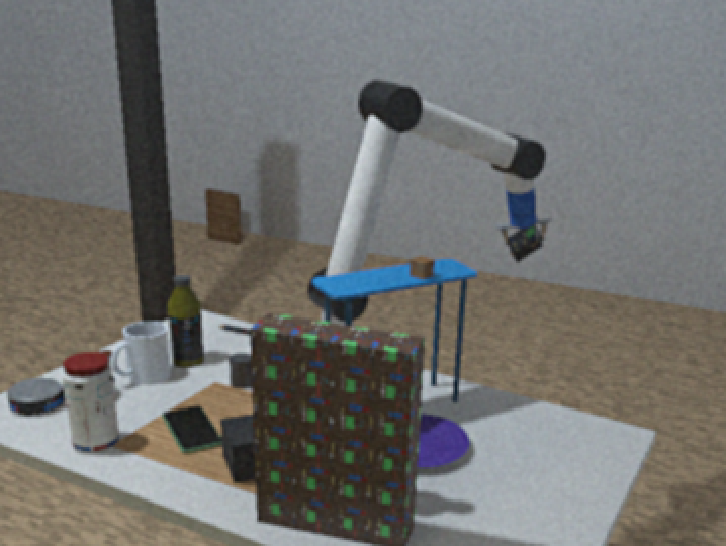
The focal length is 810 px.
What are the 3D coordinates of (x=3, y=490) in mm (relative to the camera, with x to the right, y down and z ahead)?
(-1004, 615, 2378)

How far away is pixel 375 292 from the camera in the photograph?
4.344 ft

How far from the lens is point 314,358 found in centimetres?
103.8

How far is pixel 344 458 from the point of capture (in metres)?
1.07

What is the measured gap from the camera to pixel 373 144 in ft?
4.91

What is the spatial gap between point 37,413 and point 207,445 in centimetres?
31.4

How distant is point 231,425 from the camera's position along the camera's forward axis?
1276 mm

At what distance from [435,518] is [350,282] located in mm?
415

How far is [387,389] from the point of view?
3.338 feet

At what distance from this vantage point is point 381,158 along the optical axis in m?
1.50

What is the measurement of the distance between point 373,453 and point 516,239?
89.0 centimetres

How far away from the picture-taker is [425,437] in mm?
1368

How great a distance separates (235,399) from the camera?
4.914 ft

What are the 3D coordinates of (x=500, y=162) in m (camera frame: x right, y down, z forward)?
(0.285, -0.228, 1.671)

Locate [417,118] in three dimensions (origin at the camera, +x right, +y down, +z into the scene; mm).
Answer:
(102, -281, 1499)
